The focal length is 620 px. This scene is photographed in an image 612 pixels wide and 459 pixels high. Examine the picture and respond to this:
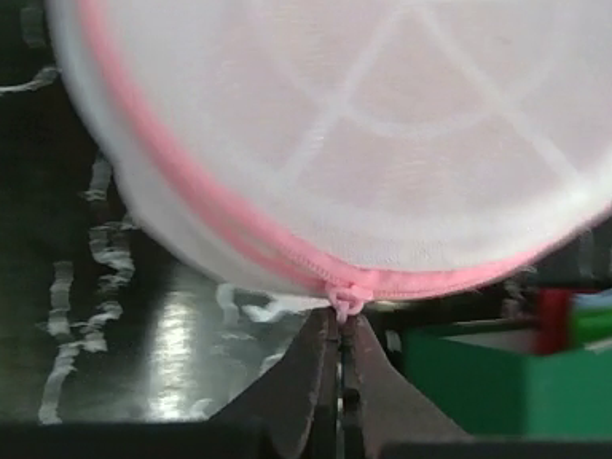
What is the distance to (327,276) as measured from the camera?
137 millimetres

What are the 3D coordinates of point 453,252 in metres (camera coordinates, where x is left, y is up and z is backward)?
(-0.035, -0.006, -0.147)

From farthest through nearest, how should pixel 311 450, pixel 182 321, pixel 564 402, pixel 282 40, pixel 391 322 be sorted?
pixel 391 322 > pixel 182 321 > pixel 564 402 > pixel 282 40 > pixel 311 450

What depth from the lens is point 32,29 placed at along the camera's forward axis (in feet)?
0.727

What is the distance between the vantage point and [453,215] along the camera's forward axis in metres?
0.149

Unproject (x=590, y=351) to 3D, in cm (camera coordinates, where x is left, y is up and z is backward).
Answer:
(-10.9, -4.7, -22.9)

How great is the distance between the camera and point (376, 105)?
5.94 inches

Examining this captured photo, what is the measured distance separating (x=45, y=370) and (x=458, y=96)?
16.7 cm

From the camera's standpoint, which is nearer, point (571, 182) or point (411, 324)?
point (571, 182)

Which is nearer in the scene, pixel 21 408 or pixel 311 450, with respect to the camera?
pixel 311 450

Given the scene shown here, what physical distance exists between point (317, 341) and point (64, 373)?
0.139 m

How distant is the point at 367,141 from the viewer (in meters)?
0.148

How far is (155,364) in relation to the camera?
23.6cm

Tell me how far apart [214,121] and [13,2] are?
0.126 m

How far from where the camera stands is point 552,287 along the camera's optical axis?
0.317m

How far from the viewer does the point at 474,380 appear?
0.749 feet

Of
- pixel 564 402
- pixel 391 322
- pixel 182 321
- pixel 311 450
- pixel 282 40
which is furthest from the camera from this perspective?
pixel 391 322

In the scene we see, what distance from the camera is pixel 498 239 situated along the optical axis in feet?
0.494

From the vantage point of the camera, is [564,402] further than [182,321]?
No

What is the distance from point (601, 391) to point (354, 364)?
174 mm

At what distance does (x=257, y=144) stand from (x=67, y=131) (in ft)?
0.370

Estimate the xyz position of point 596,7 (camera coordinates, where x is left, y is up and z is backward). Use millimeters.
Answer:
(-80, 62, -167)

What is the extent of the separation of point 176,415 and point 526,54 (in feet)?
0.580
